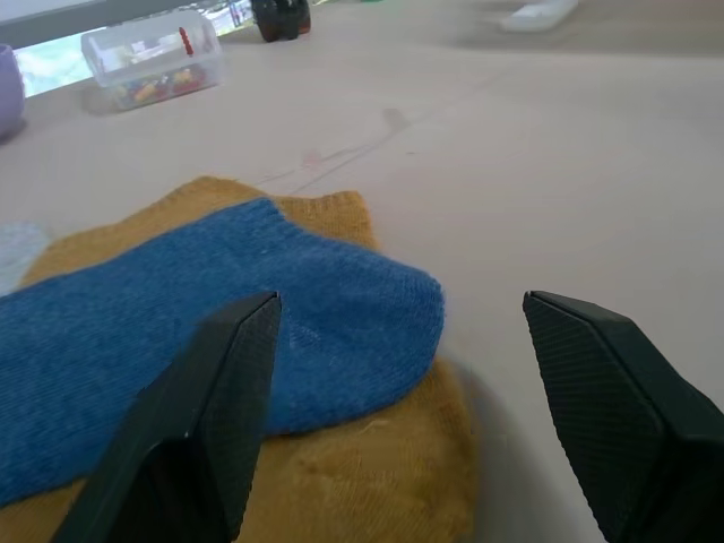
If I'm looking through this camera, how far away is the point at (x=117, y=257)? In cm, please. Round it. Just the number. 17
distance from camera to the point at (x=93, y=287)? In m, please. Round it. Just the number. 0.15
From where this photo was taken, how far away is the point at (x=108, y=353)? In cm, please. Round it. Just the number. 13
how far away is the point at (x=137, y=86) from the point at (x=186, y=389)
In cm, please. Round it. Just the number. 39
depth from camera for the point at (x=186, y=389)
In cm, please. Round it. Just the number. 6
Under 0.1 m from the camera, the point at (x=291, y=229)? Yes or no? no
